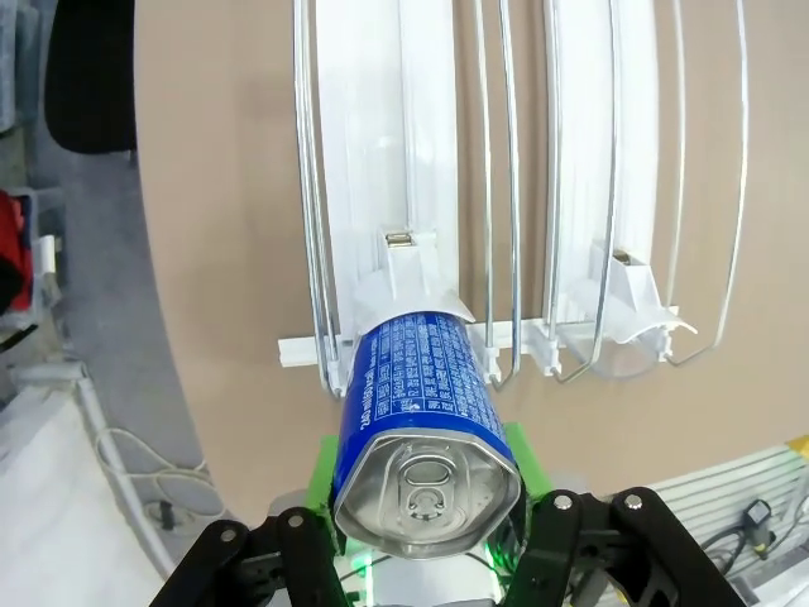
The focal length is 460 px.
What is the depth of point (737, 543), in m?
0.649
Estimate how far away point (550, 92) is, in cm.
20.4
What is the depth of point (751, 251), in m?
0.256
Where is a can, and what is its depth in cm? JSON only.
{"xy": [425, 473], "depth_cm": 11.7}
